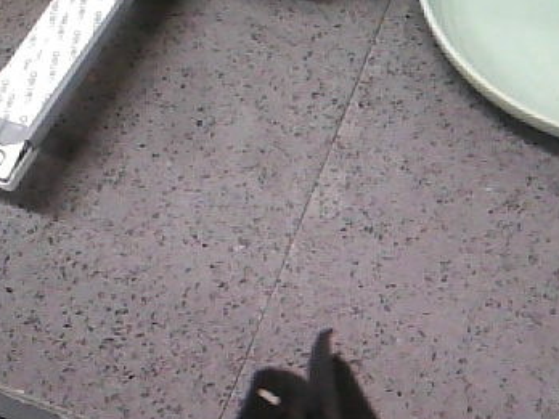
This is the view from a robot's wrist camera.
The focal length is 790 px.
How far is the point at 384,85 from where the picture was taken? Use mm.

375mm.

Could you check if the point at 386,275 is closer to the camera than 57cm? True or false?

True.

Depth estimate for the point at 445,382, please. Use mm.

303mm.

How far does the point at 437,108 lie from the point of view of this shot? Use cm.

36.8cm.

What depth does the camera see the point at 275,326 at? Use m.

0.315m.

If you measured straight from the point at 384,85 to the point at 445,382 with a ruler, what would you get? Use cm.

14.5cm.

